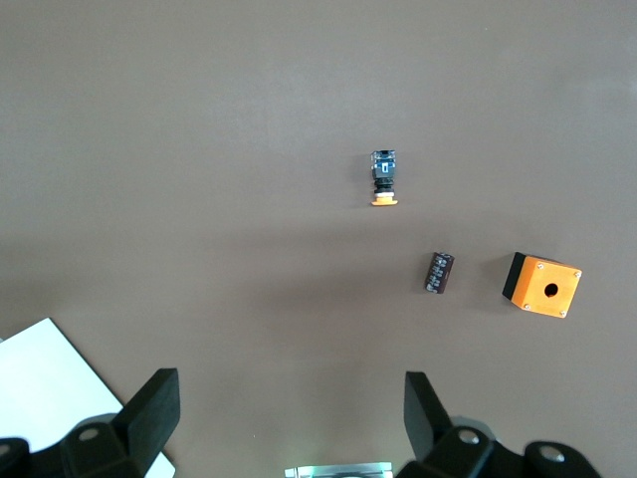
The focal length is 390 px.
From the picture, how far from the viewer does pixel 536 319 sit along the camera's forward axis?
25.15 inches

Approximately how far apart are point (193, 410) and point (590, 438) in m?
0.709

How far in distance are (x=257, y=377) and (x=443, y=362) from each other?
31.9cm

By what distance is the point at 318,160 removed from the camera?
58.7 cm

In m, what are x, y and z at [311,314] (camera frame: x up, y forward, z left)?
(-0.121, 0.636, 0.016)

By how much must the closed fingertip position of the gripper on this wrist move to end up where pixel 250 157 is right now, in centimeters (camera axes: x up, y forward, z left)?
(18.5, 42.2, 9.7)

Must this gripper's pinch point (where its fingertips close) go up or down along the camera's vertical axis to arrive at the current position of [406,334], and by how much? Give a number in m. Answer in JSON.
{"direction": "down", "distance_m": 0.097}

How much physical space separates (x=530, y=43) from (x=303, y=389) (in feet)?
2.127

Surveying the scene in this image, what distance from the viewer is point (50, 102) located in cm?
56.9

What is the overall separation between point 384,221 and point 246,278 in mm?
239

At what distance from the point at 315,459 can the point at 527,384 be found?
39.7cm

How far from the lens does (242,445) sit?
27.00 inches

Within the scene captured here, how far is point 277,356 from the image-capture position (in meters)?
0.650

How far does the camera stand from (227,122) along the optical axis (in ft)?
1.889

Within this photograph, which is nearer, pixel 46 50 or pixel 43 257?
pixel 46 50

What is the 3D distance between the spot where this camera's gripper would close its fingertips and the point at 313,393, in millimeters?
542

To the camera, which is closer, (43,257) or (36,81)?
(36,81)

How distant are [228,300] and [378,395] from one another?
1.006 ft

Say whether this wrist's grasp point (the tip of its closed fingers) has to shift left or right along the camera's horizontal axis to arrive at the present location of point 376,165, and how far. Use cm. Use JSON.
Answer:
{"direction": "right", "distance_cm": 9.1}

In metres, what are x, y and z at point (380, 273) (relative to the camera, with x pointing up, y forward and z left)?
(-0.053, 0.623, -0.096)

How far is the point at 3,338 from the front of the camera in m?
0.643

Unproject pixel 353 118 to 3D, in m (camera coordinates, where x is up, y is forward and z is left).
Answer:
(0.183, 0.575, -0.049)

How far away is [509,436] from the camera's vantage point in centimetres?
68.4

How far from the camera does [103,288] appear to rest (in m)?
0.626
